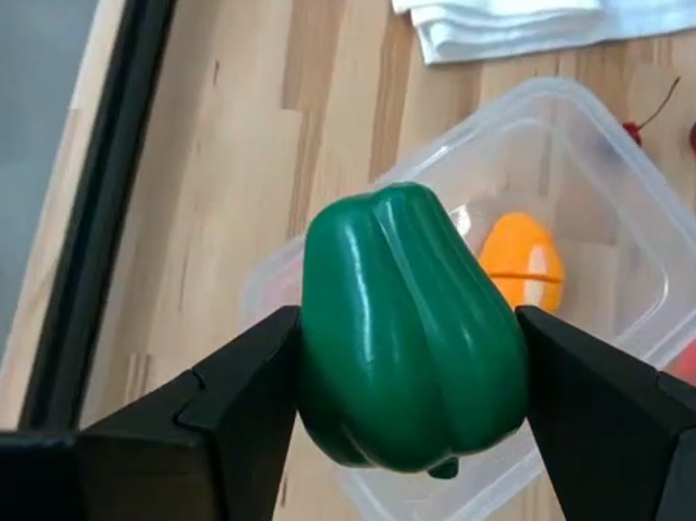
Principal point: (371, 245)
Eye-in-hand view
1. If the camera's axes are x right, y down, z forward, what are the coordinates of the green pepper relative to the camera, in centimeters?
[0.7, 1.8, 8.5]
